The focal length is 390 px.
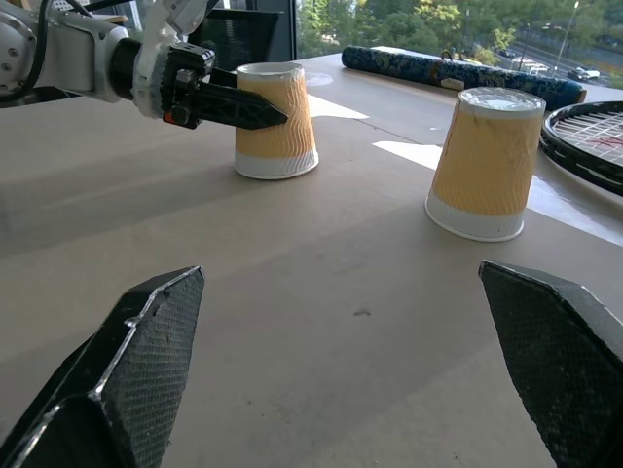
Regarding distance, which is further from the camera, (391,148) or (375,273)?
(391,148)

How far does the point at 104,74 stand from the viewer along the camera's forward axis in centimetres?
29.8

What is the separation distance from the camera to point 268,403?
0.542 ft

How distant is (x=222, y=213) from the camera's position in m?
0.296

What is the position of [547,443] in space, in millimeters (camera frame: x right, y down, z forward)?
(47, 41, 74)

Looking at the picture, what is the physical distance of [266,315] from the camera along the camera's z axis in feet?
0.680

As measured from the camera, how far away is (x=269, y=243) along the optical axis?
0.862ft

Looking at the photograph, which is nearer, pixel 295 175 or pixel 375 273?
pixel 375 273

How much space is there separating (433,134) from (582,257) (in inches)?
8.77

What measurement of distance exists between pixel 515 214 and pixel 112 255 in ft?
0.893

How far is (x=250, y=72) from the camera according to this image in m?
0.318

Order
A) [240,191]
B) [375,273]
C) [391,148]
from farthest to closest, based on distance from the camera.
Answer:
1. [391,148]
2. [240,191]
3. [375,273]

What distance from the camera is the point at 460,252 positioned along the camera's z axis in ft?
0.826

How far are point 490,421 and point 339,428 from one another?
0.203 feet

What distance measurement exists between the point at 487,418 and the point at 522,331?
0.318 ft

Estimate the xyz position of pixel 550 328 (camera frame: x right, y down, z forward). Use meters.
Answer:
(0.047, 0.018, 0.073)

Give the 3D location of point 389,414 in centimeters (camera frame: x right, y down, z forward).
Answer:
(3.5, 7.6, 16.0)

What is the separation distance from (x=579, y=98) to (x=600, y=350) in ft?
1.676

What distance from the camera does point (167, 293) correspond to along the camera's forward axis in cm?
7.9

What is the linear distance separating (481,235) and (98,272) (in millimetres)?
252

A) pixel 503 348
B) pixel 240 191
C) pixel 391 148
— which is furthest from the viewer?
pixel 391 148

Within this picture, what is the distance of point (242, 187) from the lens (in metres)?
0.331

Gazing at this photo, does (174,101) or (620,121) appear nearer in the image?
(174,101)
